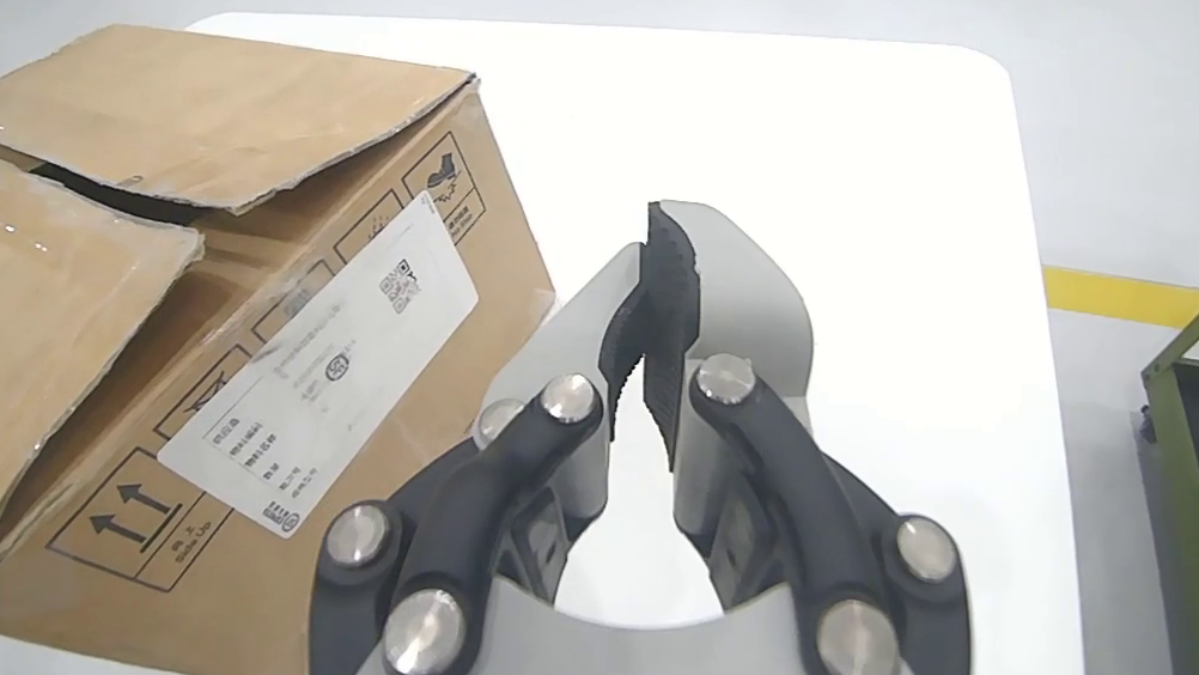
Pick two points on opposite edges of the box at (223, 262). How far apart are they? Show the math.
True span ≈ 27.2 cm
Edge pixels: (170, 668), (253, 44)
Span in the image = √((253 - 170)² + (668 - 44)²) = 629 px
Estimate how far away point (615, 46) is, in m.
0.570
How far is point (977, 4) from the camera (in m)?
1.671
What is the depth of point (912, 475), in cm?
27.6
